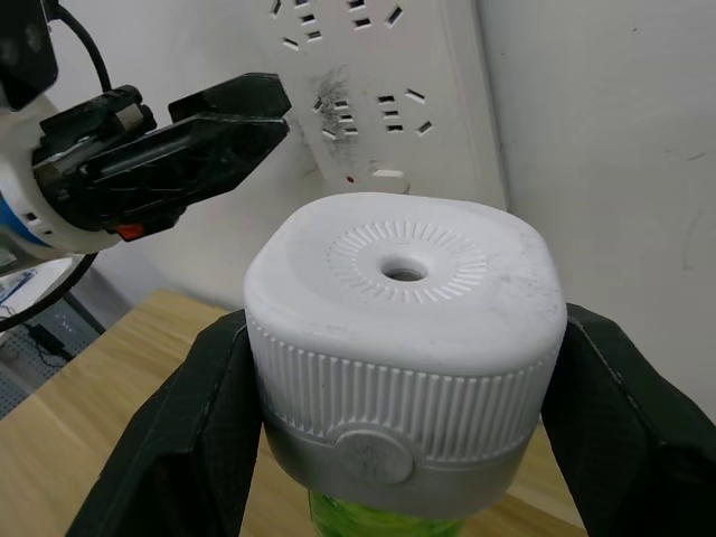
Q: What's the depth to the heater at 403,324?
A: around 6.5 cm
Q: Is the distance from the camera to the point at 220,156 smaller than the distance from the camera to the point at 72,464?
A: yes
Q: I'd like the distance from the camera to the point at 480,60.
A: around 15.2 cm
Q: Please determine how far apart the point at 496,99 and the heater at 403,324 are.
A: around 15.0 cm
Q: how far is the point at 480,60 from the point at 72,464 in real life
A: around 53.3 cm
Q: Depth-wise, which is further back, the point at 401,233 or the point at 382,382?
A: the point at 401,233
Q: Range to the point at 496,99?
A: around 18.1 cm
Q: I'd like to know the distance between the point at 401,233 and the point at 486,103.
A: around 9.3 cm
